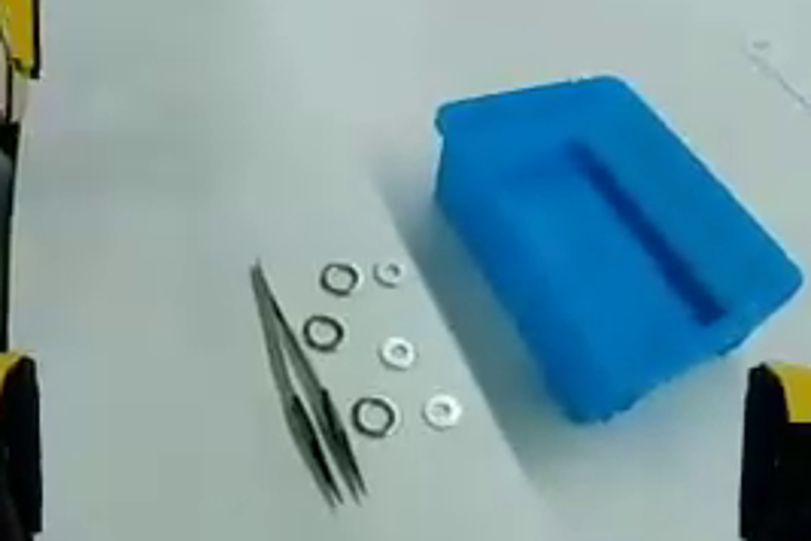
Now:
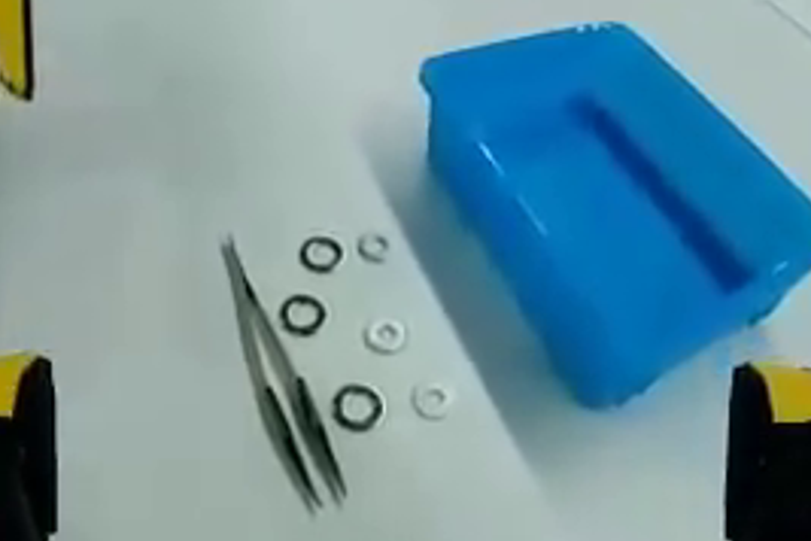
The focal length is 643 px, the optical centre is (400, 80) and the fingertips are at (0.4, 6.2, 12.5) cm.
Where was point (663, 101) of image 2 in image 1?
[650, 150]
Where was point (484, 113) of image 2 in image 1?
[490, 155]
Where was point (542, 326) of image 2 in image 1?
[538, 350]
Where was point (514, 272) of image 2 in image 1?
[514, 300]
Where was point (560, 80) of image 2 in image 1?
[558, 127]
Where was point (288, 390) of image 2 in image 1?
[312, 400]
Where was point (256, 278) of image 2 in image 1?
[282, 298]
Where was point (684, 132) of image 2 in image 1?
[670, 180]
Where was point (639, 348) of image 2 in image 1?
[624, 371]
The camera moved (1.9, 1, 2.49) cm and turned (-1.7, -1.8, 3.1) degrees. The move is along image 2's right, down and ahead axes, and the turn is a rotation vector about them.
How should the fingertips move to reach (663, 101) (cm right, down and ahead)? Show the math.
In image 1: (650, 150)
Lens distortion: too large to triangulate
Estimated depth ≈ 30.3 cm
Right of the camera ≈ 13.2 cm
Down from the camera ≈ 1.1 cm
Offset = (right, down, depth) − fingertips = (13.2, 1.1, 30.3) − (0.4, 6.2, 12.5) = (12.8, -5.1, 17.8) cm
Between the fingers? no
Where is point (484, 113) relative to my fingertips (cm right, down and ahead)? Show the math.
In image 1: (490, 155)
Lens distortion: small
Without the rotation = (490, 155) rotated by (1.7, 1.8, -3.1) degrees = (514, 131)
Disparity in x = 514 − 484 = 30 px
Pixels from centre = 514 − 400 = 114 px
Depth = (focal length × move right − pixels from centre × move ahead) ÷ disparity = (643 × 1.9 − 114 × 2.49) ÷ 30 = (1221.7 − 283.86) ÷ 30 = 937.84 ÷ 30 = 31.3 cm
Right of the camera = (x − centre x) × depth ÷ focal length = (484 − 400) × 31.3 ÷ 643 = 4.1 cm
Down from the camera = (y − centre y) × depth ÷ focal length = (113 − 80) × 31.3 ÷ 643 = 1.6 cm
Offset = (right, down, depth) − fingertips = (4.1, 1.6, 31.3) − (0.4, 6.2, 12.5) = (3.7, -4.6, 18.8) cm
Between the fingers? no
